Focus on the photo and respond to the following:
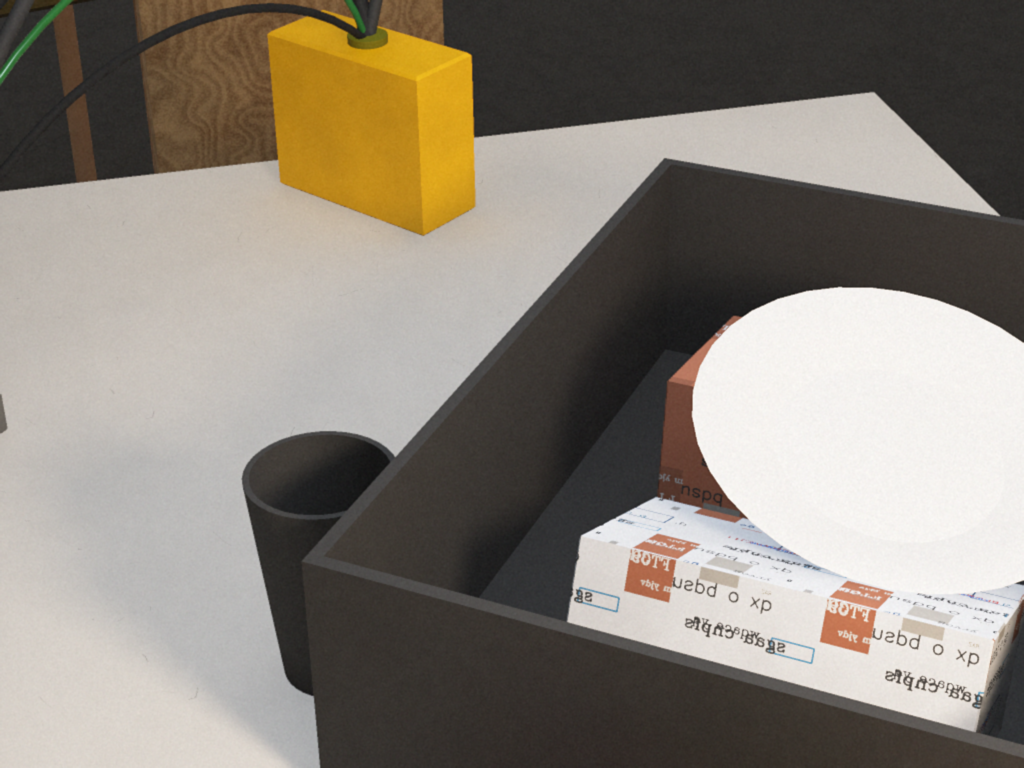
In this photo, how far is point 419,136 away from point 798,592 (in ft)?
1.753

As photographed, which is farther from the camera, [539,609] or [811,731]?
[539,609]

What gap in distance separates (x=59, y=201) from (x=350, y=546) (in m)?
0.607

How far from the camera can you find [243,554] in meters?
0.963

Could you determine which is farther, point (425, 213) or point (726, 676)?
point (425, 213)

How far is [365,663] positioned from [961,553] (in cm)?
25.5

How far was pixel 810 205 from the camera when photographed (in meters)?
1.034

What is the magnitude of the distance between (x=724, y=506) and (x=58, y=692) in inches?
12.88

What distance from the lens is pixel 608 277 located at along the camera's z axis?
100.1cm

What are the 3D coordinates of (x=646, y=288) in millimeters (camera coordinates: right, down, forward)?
(74, -52, 1063)

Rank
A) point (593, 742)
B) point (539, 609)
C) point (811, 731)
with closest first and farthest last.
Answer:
1. point (811, 731)
2. point (593, 742)
3. point (539, 609)

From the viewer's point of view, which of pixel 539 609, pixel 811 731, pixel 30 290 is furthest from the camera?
pixel 30 290

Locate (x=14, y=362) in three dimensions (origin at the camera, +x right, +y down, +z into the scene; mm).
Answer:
(-288, -12, 1125)

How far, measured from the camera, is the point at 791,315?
90.1cm

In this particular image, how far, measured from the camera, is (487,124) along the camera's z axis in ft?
9.530

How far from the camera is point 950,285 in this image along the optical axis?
1.023 meters

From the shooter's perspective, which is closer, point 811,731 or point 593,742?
point 811,731

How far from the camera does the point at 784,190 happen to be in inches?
40.81

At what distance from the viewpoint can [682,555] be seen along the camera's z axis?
79.3 centimetres

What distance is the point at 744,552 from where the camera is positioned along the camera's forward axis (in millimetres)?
813

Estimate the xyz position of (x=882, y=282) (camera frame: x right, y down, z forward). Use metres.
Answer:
(0.198, -0.054, 1.039)

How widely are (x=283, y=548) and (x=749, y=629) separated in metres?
0.198

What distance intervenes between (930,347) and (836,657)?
0.652ft
